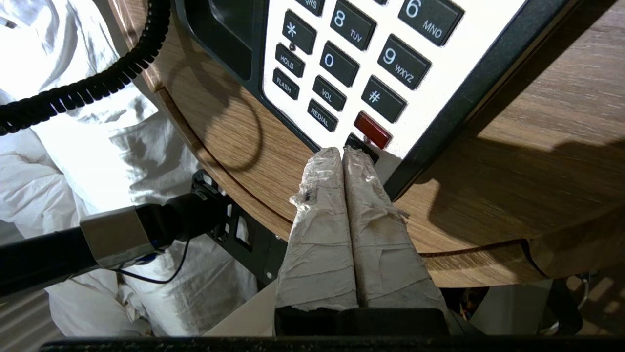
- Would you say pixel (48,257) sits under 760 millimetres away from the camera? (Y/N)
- Y.
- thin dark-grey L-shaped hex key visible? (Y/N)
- N.
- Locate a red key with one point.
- (372,129)
